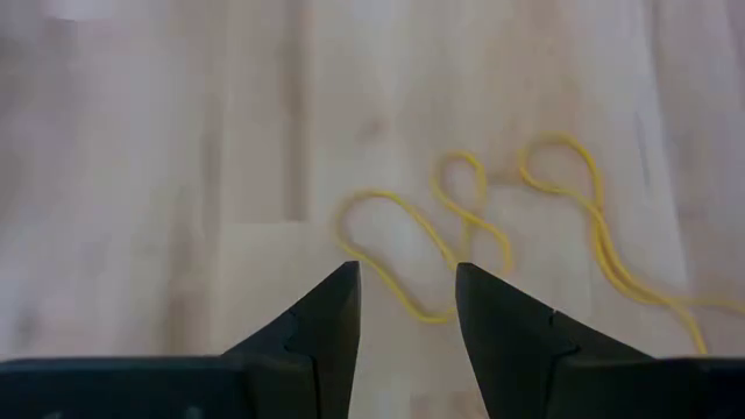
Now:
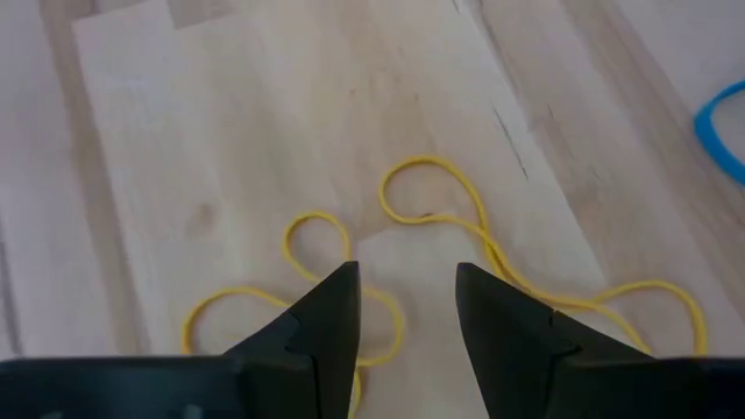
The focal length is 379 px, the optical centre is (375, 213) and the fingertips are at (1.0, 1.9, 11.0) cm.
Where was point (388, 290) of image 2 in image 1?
[505, 234]
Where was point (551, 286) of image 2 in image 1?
[641, 277]
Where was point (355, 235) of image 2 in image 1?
[492, 182]
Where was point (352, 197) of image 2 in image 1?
[498, 152]
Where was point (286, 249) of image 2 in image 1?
[434, 176]
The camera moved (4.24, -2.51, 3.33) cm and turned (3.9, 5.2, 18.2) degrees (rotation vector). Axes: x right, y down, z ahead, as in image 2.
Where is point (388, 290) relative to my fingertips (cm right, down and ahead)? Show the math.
Same point in image 1: (505, 234)
Lens distortion: small
Corrected for the turn = (505, 234) rotated by (-3.9, -5.2, -18.2) degrees = (472, 223)
Disparity in x = 472 - 388 = 84 px
Pixels from centre = 472 - 375 = 97 px
Depth = (focal length * move right - pixels from centre * move ahead) / disparity = (379 * 4.24 - 97 * 3.33) / 84 = (1606.96 - 323.01) / 84 = 1283.95 / 84 = 15.3 cm
Right of the camera = (x - centre x) * depth / focal length = (388 - 375) * 15.3 / 379 = 0.5 cm
Down from the camera = (y - centre y) * depth / focal length = (290 - 213) * 15.3 / 379 = 3.1 cm
From the fingertips = (right, down, depth) - fingertips = (0.5, 3.1, 15.3) - (1.0, 1.9, 11.0) = (-0.5, 1.2, 4.3) cm
If I closed now, would that point be between the fingertips? no
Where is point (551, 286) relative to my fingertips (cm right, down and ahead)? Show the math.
Same point in image 1: (641, 277)
Lens distortion: small
Corrected for the turn = (641, 277) rotated by (-3.9, -5.2, -18.2) degrees = (605, 222)
Disparity in y = 222 - 286 = -64 px
Pixels from centre = 222 - 213 = 9 px
Depth = (focal length * move down - pixels from centre * move ahead) / disparity = (379 * (-2.51) - 9 * 3.33) / (-64) = (-951.29 - 29.97) / (-64) = -981.26 / (-64) = 15.3 cm
Right of the camera = (x - centre x) * depth / focal length = (551 - 375) * 15.3 / 379 = 7.1 cm
Down from the camera = (y - centre y) * depth / focal length = (286 - 213) * 15.3 / 379 = 2.9 cm
From the fingertips = (right, down, depth) - fingertips = (7.1, 2.9, 15.3) - (1.0, 1.9, 11.0) = (6.1, 1.0, 4.3) cm
If I closed now, would that point be between the fingertips? no
